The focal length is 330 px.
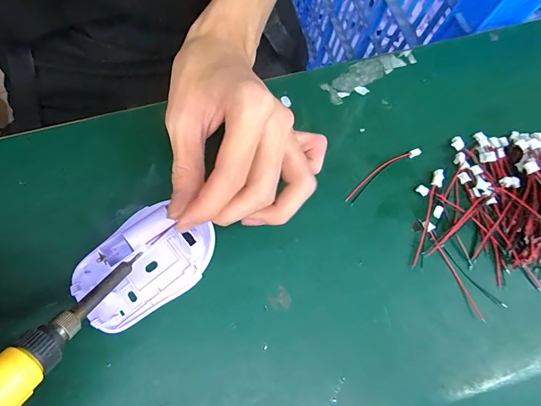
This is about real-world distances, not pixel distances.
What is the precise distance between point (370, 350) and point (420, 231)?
3.48 inches

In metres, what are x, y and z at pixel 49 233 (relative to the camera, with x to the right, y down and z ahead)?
(-0.153, 0.021, 0.215)

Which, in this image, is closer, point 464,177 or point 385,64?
point 464,177

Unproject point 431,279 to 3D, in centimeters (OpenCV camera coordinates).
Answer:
(10.7, 5.2, 23.6)

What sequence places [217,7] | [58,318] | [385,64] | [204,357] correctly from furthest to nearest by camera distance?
1. [385,64]
2. [217,7]
3. [204,357]
4. [58,318]

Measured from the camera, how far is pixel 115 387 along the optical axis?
0.192 m

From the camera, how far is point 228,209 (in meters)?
0.190

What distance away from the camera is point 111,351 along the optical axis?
0.196m

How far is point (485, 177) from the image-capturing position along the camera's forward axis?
256mm

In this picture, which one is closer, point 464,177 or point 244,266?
point 244,266

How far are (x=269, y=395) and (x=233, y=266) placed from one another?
0.080m

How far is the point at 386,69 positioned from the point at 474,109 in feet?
0.245

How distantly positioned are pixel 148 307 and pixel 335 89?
0.717 feet

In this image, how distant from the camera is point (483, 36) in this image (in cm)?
31.2

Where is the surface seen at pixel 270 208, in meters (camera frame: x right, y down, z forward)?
(0.000, 0.003, 0.203)

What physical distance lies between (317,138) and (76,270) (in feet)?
0.600

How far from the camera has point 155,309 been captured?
0.207 meters

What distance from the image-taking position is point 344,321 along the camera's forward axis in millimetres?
220

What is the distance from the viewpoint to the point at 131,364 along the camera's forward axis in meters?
0.196

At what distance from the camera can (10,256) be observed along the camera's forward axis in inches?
8.10

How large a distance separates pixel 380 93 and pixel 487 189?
4.20 inches

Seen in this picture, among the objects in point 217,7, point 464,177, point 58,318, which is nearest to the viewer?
point 58,318

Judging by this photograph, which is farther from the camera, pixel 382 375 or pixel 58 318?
pixel 382 375
